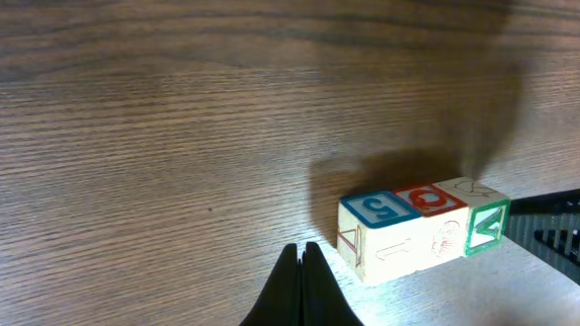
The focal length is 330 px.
teleop here, will the Q-topped wooden cube fit between the pads at 20 millimeters open? (Y/N) N
